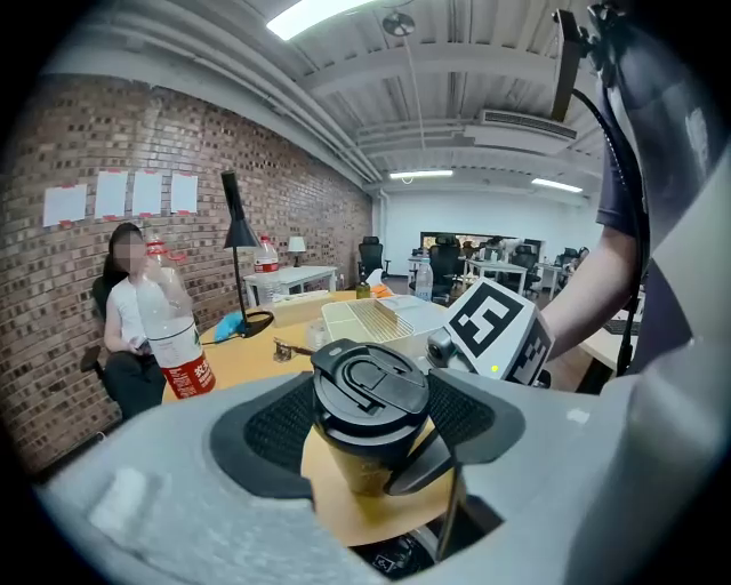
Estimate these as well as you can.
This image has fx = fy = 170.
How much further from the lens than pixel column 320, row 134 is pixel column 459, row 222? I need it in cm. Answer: 212.8 cm
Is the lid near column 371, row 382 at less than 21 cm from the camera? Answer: yes
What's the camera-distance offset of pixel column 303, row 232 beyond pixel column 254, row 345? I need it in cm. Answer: 172.0 cm
